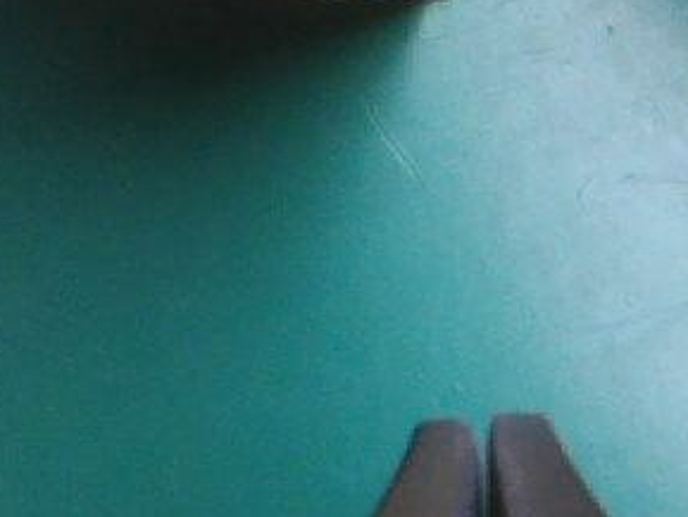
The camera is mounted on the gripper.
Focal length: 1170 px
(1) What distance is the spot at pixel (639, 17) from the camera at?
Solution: 0.206 meters
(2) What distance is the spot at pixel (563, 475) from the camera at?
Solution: 0.102 meters
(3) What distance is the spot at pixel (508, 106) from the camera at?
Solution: 0.208 meters
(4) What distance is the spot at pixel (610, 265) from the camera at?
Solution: 0.199 meters
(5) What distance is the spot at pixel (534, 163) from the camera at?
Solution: 0.205 meters
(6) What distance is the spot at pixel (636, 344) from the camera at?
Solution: 0.195 meters
